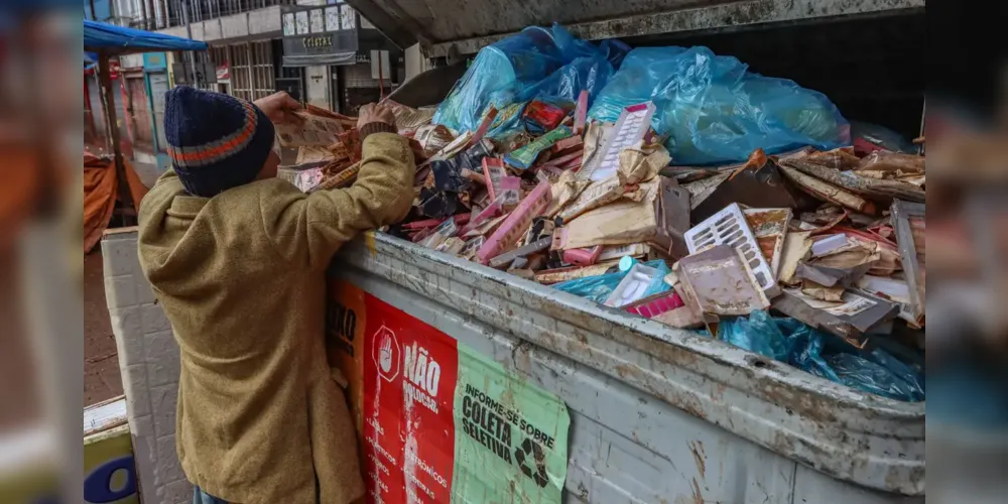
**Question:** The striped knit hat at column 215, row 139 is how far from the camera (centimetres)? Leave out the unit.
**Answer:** 173.8

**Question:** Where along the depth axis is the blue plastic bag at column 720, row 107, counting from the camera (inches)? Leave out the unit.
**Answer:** 82.8

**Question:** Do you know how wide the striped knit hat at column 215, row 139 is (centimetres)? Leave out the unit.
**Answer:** 21.8

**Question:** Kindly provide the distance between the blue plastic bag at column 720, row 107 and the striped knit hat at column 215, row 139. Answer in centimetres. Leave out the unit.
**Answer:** 122.5

